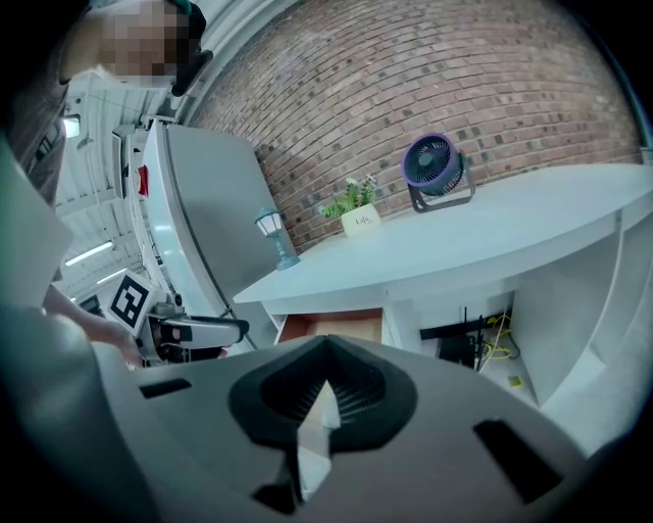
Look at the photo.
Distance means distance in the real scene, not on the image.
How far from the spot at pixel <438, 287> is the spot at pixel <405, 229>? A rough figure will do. Roughly 15 centimeters
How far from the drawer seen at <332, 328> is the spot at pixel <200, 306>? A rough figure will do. Roughly 50 centimeters
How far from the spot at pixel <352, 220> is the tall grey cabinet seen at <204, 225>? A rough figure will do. Roughly 51 centimeters
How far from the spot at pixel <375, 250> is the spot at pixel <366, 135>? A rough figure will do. Roughly 64 centimeters
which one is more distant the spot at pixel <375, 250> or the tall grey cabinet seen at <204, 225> The tall grey cabinet seen at <204, 225>
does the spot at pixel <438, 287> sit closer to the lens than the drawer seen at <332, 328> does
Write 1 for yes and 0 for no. 1
